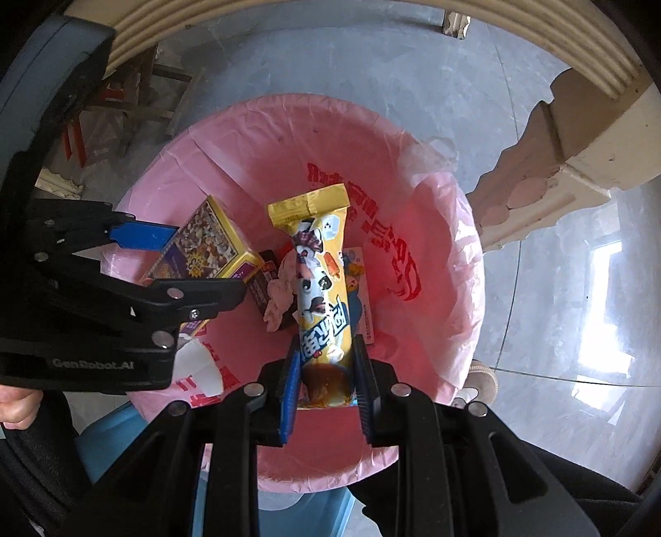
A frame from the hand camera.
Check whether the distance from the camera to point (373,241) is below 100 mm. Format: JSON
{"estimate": false}
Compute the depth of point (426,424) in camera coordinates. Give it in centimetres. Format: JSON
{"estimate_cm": 5.8}
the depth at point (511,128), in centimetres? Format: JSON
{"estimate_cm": 37.3}
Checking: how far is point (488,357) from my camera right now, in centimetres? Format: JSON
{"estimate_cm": 34.8}
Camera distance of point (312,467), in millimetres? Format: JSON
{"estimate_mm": 122}
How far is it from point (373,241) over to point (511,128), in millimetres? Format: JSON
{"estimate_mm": 478}
